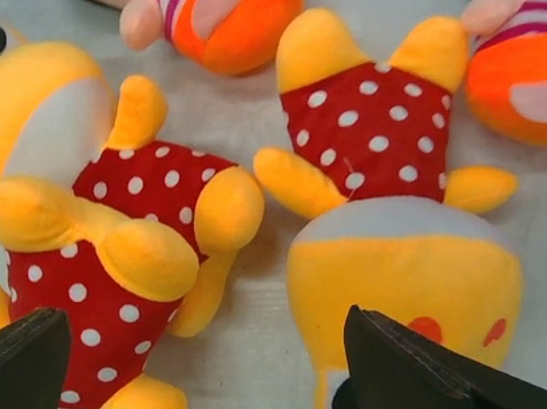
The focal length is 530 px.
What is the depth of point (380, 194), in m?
0.241
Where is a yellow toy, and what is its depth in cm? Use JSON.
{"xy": [395, 242], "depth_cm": 21.1}
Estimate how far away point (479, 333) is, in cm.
21.2
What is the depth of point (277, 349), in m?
0.300
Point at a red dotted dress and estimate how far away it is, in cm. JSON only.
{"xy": [368, 124], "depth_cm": 24.8}
